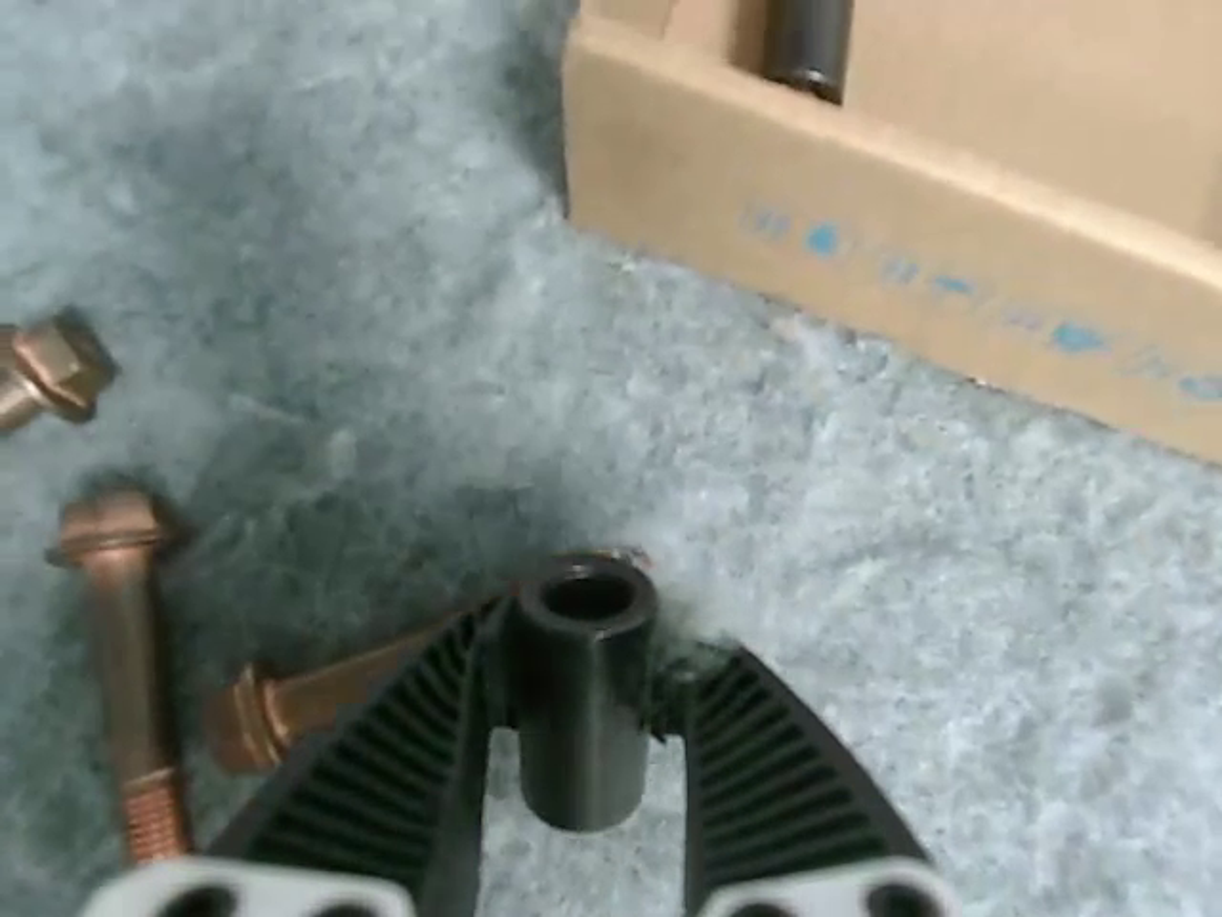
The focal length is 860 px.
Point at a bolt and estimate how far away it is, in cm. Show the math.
Location: (111, 533)
Opposite edges: (107, 494), (129, 849)
Size in the image = sqrt((129 - 107)^2 + (849 - 494)^2) = 356 px
Physical size ≈ 5.6 cm
Distance = focal length * physical size / size in the image = 860 * 5.6 / 356 = 13.5 cm
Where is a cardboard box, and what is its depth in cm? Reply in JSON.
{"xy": [1003, 209], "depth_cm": 12.0}
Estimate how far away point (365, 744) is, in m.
0.091
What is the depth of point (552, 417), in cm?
15.9
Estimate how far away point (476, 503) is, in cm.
15.5
